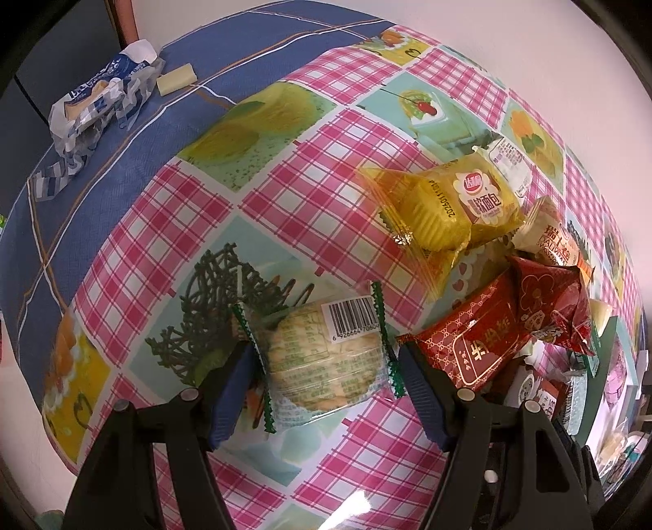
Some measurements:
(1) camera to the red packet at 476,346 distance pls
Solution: Somewhere near 12.2 centimeters.
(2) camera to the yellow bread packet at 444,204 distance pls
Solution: Somewhere near 10.1 centimeters.
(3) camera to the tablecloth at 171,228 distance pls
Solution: Somewhere near 12.5 centimeters.
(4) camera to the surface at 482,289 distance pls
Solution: Somewhere near 13.8 centimeters.
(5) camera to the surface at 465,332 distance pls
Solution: Somewhere near 12.2 centimeters.
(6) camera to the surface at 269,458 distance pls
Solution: Somewhere near 10.8 centimeters.
